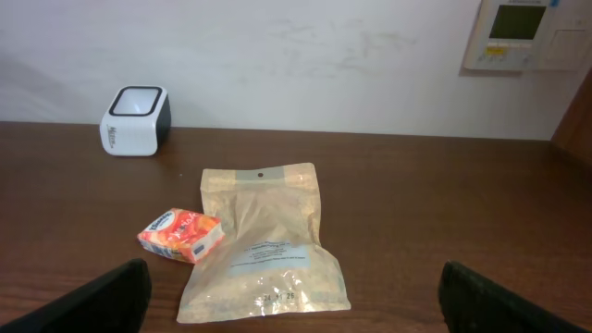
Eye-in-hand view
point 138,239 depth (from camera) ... 0.34 m
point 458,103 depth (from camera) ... 0.62 m
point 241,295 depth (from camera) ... 0.25 m
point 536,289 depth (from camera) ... 0.30 m
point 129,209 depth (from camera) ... 0.39 m
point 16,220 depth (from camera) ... 0.36 m
